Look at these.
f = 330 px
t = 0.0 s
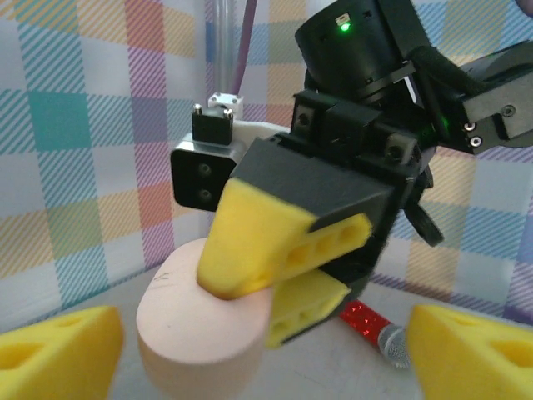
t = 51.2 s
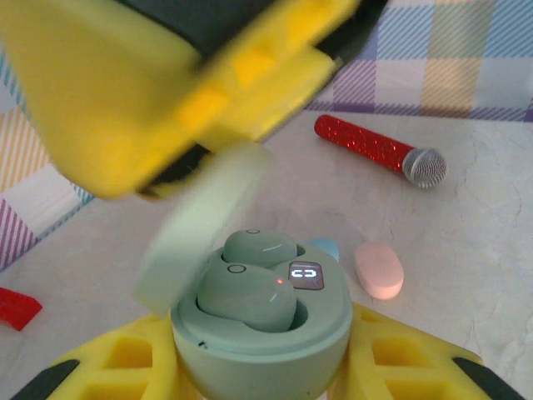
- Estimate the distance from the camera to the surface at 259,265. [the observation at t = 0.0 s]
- 10 centimetres
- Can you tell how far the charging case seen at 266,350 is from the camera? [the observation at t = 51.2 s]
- 6 centimetres
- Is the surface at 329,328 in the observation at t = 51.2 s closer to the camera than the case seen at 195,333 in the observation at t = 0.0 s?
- Yes
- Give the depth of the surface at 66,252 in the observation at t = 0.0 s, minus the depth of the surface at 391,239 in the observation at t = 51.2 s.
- 17 centimetres
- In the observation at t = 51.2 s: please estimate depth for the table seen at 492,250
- 34 centimetres
